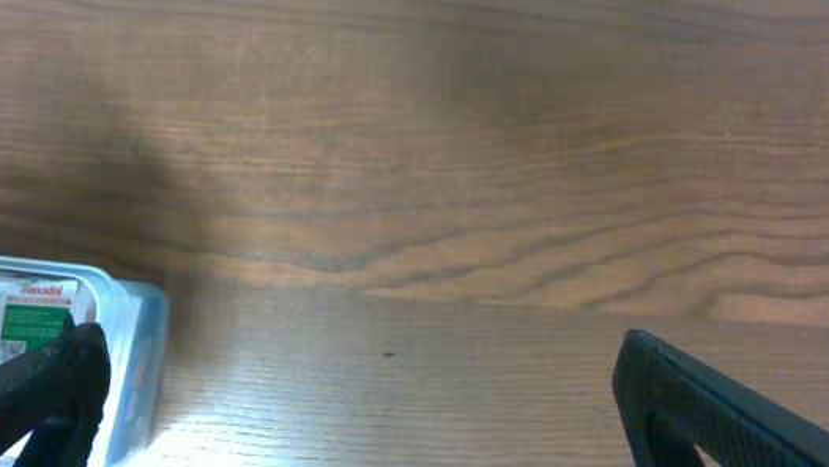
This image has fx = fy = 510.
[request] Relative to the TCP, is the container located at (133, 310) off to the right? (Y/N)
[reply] N
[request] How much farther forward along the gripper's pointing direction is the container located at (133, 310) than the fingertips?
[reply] roughly 16.8 cm
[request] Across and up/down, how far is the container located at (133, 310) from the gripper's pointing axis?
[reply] left by 13.5 cm, down by 12.2 cm
